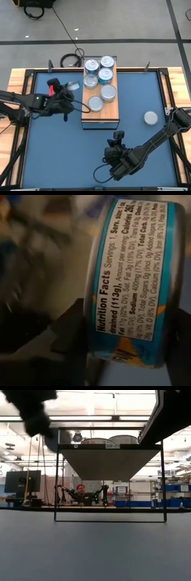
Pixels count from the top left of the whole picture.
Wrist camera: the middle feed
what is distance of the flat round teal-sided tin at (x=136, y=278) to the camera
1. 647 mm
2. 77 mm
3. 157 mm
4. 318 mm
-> 2
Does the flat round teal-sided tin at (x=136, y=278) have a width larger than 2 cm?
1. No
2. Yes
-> 2
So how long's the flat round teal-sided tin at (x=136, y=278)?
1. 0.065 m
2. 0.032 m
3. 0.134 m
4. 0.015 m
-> 1
